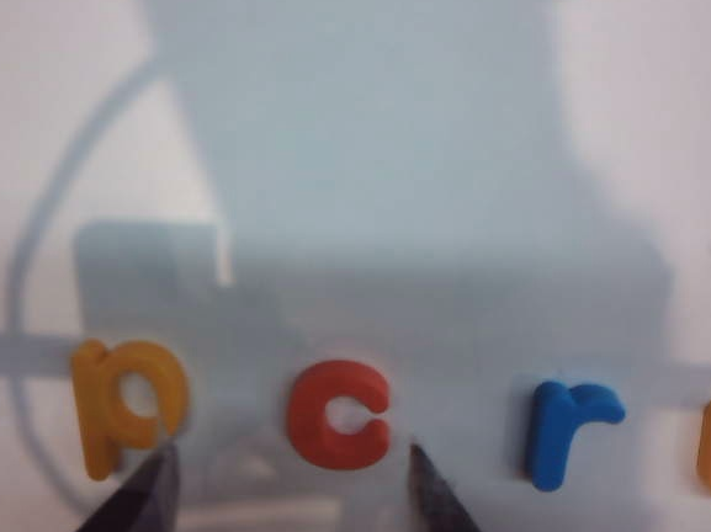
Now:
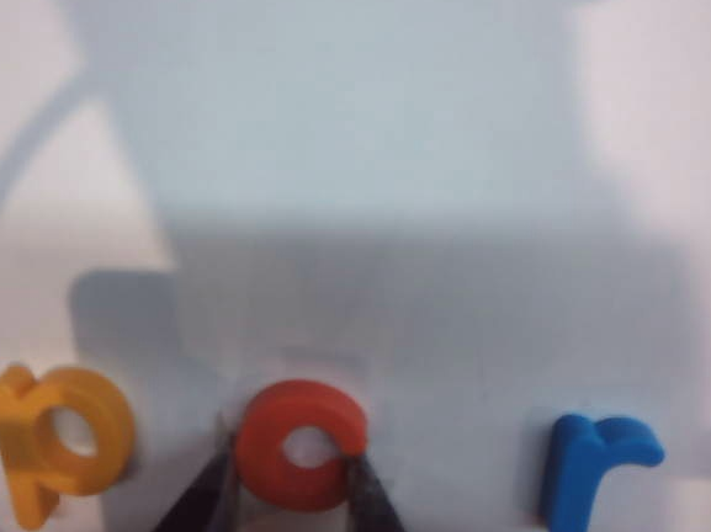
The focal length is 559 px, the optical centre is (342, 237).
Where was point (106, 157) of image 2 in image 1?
[176, 168]
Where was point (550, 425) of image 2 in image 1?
[532, 390]
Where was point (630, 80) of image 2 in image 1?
[592, 111]
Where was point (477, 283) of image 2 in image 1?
[472, 272]
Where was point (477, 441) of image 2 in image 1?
[472, 405]
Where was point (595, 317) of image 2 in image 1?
[568, 300]
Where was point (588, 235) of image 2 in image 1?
[561, 234]
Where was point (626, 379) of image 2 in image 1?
[594, 353]
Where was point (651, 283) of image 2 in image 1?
[612, 273]
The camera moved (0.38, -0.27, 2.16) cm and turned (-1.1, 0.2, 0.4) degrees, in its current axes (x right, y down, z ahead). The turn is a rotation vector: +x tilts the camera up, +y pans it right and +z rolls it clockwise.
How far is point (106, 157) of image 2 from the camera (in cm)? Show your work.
In image 1: (176, 168)
Lens distortion: small
With the camera's turn undone = (176, 168) rotated by (1.1, -0.2, -0.4) degrees = (173, 158)
Parallax in x = 173 - 106 = 67 px
Pixels from centre = 173 - 342 = -169 px
Depth = (focal length * move right - pixels from centre * move ahead) / parallax = (559 * 0.38 - (-169) * 2.16) / 67 = (212.42 - (-365.04)) / 67 = 577.46 / 67 = 8.6 cm
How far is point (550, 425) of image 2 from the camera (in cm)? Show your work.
In image 1: (532, 390)
Lens distortion: small
With the camera's turn undone = (532, 390) rotated by (1.1, -0.2, -0.4) degrees = (530, 377)
Parallax in y = 377 - 425 = -48 px
Pixels from centre = 377 - 237 = 140 px
Depth = (focal length * move down - pixels from centre * move ahead) / parallax = (559 * (-0.27) - 140 * 2.16) / (-48) = (-150.93 - 302.4) / (-48) = -453.33 / (-48) = 9.4 cm
